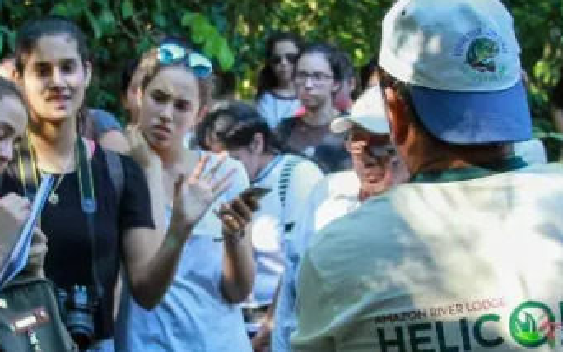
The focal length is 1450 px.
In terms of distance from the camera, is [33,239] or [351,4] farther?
[351,4]

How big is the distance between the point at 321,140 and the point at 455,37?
4561mm

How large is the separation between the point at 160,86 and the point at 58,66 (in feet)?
1.75

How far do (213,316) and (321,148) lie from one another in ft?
7.21

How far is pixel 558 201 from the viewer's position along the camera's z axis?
228 centimetres

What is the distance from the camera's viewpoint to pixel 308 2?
42.4ft

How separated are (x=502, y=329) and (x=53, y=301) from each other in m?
1.71

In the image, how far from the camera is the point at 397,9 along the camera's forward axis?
2424 mm

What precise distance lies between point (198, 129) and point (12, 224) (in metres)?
3.04

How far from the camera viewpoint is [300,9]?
12.8 meters

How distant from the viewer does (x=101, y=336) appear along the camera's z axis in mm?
4250

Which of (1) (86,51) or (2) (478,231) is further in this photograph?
(1) (86,51)

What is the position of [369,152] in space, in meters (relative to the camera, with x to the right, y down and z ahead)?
(0.26, -0.07, 4.35)

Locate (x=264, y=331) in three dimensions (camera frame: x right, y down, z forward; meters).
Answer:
(-0.07, 0.60, 5.60)

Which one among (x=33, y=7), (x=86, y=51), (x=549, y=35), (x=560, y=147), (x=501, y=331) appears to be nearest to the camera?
(x=501, y=331)

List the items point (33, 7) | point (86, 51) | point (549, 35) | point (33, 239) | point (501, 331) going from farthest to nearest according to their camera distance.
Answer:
point (549, 35) → point (33, 7) → point (86, 51) → point (33, 239) → point (501, 331)

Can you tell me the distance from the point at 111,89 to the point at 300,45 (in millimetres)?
1083

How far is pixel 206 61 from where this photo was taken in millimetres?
5046

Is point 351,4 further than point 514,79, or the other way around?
point 351,4

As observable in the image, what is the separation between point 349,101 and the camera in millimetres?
7684

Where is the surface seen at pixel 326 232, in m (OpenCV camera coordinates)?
(0.07, 0.09, 2.31)

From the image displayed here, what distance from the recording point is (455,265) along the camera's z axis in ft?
7.39

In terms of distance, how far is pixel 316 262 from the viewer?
7.58ft
